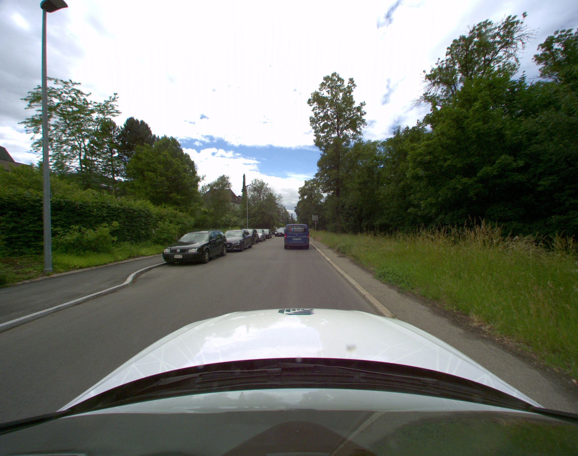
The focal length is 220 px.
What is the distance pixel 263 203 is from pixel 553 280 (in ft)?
155

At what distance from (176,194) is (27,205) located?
1556 cm

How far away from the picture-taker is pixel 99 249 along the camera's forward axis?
8720 mm

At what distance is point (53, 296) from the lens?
186 inches

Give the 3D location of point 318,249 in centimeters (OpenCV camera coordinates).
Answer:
(172, 154, 1477)

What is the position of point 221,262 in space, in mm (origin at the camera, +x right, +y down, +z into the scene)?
(-3259, 1603, 9918)

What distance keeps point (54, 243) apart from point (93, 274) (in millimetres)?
3073

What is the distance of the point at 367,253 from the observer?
9.54m

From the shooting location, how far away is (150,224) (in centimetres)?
1280

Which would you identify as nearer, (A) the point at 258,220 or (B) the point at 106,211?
(B) the point at 106,211

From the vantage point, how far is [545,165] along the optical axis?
841 centimetres

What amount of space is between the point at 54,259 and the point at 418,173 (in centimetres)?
1673

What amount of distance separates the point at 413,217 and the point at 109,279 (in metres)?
20.8

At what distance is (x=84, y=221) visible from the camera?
8.76 metres

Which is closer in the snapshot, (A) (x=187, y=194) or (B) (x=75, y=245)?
(B) (x=75, y=245)

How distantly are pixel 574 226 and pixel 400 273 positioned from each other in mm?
7767

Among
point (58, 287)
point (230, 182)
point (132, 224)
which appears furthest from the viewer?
point (230, 182)

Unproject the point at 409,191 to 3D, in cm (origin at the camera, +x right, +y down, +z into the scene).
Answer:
(1006, -299, 1861)

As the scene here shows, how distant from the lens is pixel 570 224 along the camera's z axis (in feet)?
24.8

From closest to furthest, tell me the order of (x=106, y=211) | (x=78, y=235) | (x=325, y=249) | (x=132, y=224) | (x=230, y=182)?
(x=78, y=235) < (x=106, y=211) < (x=132, y=224) < (x=325, y=249) < (x=230, y=182)

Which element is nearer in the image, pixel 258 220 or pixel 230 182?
pixel 230 182

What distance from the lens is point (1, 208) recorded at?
6.88m

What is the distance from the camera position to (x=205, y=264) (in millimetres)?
9133
